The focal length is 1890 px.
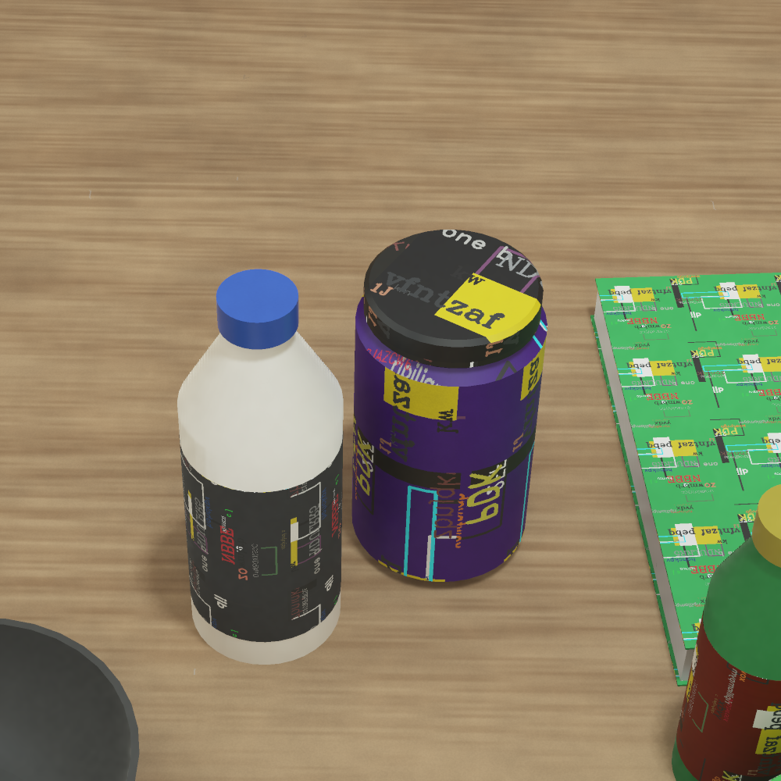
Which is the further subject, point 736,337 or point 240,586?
point 736,337

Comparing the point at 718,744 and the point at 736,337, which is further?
the point at 736,337

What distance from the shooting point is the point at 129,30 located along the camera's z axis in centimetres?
112.9

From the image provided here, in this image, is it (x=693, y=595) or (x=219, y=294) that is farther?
(x=693, y=595)

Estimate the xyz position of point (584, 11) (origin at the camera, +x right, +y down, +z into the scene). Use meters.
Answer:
(0.119, -0.232, 1.157)

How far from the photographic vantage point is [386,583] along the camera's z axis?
0.82m

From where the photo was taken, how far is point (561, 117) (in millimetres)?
1076

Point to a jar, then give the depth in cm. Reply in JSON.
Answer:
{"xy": [446, 403], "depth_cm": 74.1}

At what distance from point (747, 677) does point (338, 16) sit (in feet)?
1.94

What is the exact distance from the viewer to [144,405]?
0.90 meters

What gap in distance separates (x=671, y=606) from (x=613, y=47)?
1.459 feet

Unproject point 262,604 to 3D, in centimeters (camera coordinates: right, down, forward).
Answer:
(-5.1, 8.6, 76.1)

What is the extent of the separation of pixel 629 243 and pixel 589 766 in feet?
1.10

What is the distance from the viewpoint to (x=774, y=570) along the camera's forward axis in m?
0.66

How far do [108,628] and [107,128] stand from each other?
0.36 m

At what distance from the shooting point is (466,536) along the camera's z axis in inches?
31.38

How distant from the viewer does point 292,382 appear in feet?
2.30

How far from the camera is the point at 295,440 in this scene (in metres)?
0.70
